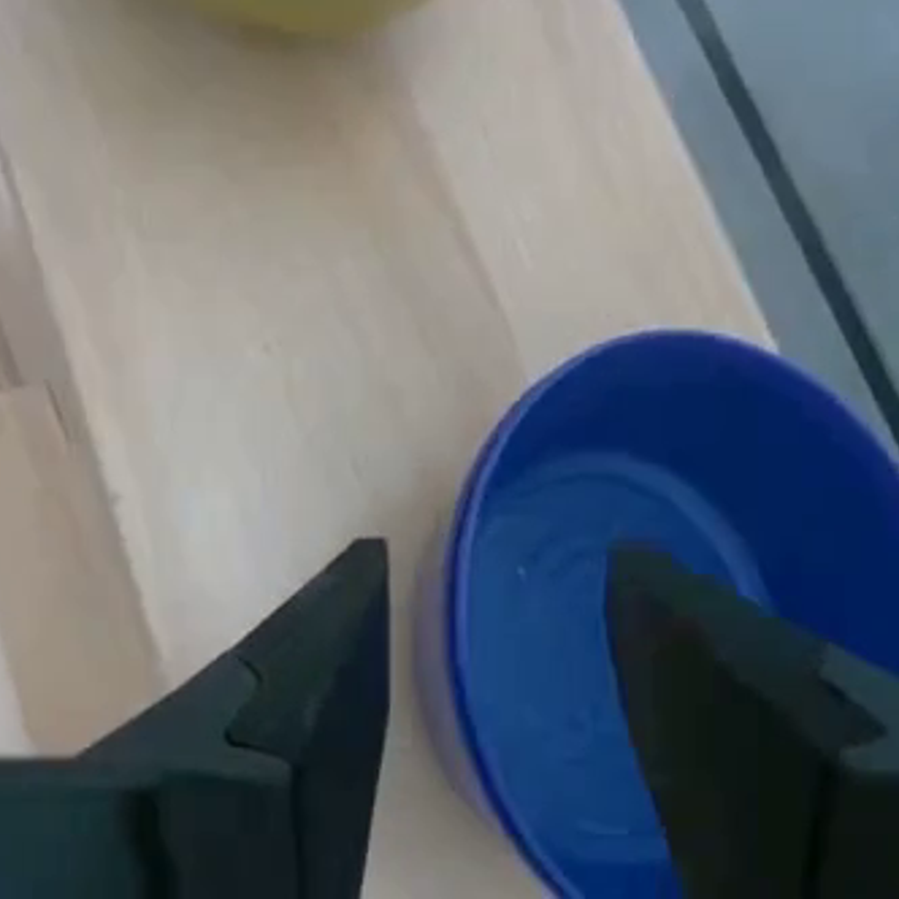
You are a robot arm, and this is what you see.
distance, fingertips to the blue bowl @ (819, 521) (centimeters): 12.9
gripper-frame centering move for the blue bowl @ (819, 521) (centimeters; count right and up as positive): (8.4, -4.0)
